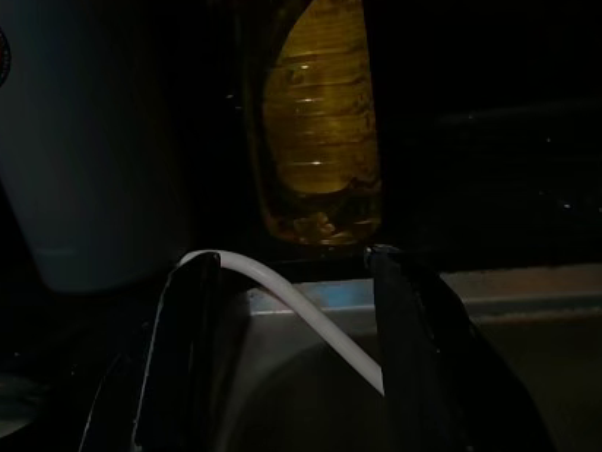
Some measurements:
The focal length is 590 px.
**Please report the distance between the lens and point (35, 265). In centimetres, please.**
Estimated at 37.0 cm.

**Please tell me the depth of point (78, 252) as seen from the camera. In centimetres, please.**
Close to 34.3 cm.

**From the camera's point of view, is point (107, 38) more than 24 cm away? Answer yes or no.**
Yes

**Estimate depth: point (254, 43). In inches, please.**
About 13.9 in from the camera.

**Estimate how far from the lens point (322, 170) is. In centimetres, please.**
Depth: 37.4 cm.

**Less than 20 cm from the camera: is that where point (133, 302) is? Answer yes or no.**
No

